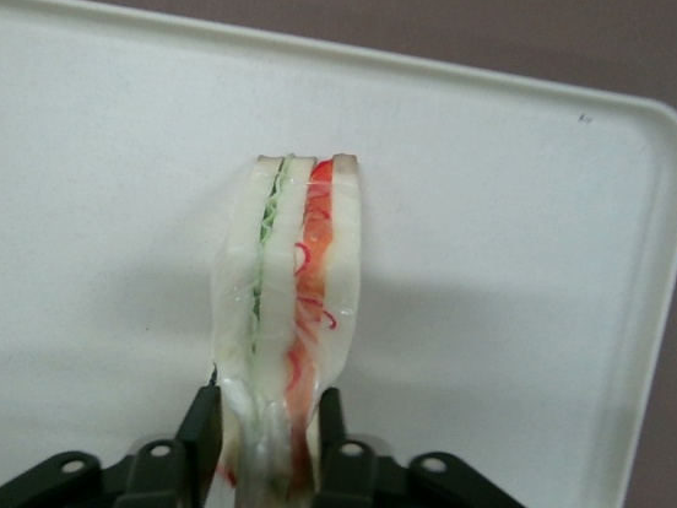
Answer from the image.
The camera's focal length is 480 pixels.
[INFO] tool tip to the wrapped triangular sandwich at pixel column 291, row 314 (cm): 3.6
